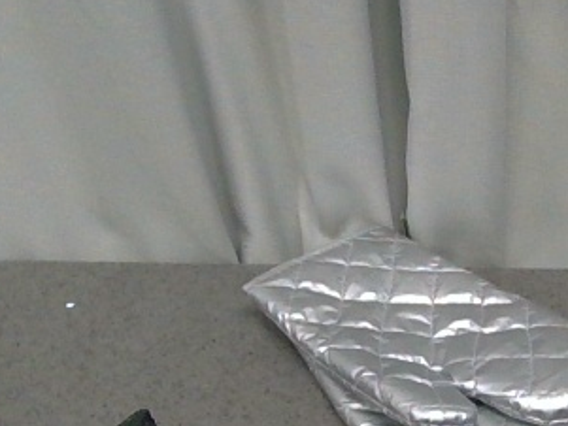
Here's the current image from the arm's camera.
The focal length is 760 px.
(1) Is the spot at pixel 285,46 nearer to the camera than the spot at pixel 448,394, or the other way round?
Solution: The spot at pixel 448,394
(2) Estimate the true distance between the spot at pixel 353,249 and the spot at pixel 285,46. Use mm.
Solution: 172 mm
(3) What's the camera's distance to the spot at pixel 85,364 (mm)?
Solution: 580 mm
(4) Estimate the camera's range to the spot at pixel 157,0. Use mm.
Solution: 601 mm
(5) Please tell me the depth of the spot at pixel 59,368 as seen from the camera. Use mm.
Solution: 577 mm
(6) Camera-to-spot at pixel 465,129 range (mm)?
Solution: 595 mm
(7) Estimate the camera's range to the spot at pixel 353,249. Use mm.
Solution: 636 mm
